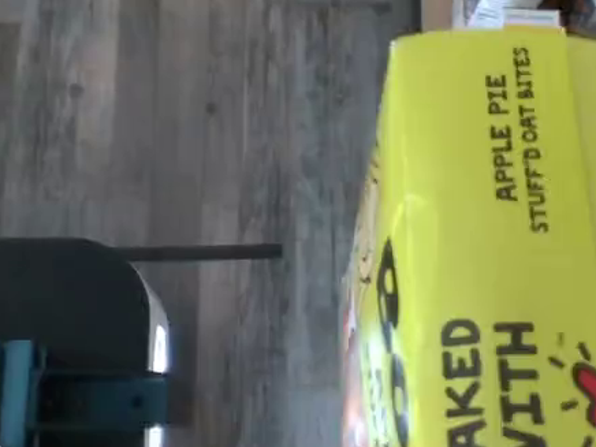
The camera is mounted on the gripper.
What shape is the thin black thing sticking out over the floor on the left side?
It is a long, thin, straight bar.
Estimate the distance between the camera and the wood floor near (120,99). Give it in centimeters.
109cm
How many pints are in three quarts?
There are six pints in three quarts.
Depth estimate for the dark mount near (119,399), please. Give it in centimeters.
62cm
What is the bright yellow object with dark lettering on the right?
A box of apple pie oat bites
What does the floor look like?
Grayish-brown wood planks
